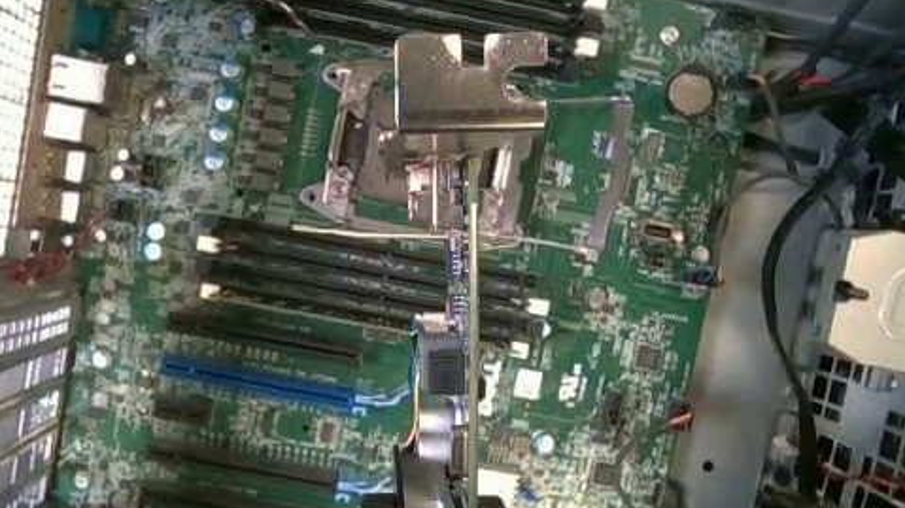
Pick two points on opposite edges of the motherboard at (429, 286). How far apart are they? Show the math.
Physical span: about 28.8 cm
Edge pixels: (78, 237), (701, 325)
Span in the image = sqrt((701 - 78)^2 + (325 - 237)^2) = 629 px
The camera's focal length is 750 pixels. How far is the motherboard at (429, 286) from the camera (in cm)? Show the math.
Distance from the camera = focal length * physical span / span in the image = 750 * 28.8 / 629 = 34.3 cm
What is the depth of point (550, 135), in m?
0.335
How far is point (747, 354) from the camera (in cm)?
35.3
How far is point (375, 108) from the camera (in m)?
0.333
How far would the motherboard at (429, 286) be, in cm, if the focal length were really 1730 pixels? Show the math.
Distance from the camera = focal length * physical span / span in the image = 1730 * 28.8 / 629 = 79.2 cm
